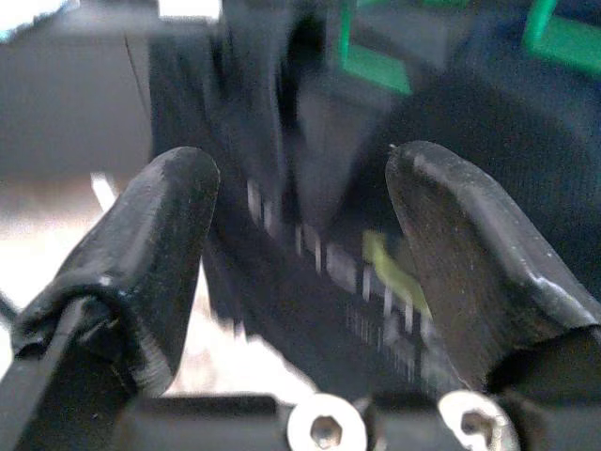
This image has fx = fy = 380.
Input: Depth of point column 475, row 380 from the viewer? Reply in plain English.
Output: The camera sees point column 475, row 380 at a depth of 0.067 meters.
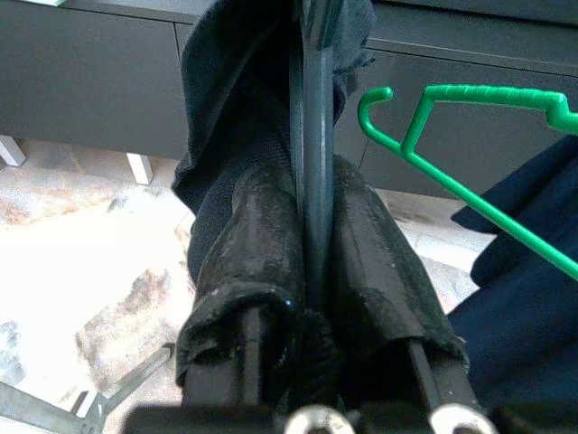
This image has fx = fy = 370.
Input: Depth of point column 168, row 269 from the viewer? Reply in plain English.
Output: The camera sees point column 168, row 269 at a depth of 0.937 meters.
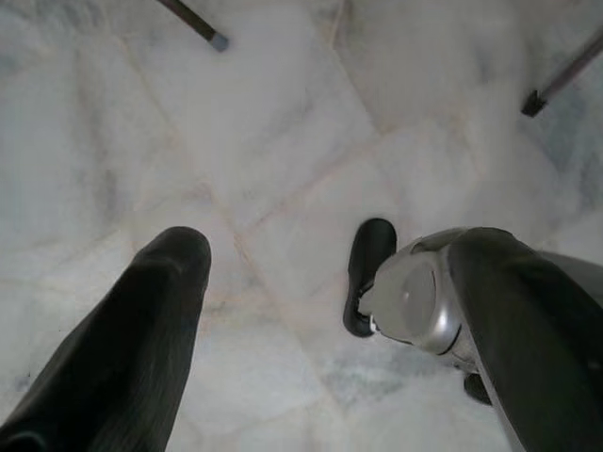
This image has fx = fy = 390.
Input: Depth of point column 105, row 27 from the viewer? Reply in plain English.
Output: The camera sees point column 105, row 27 at a depth of 0.612 meters.
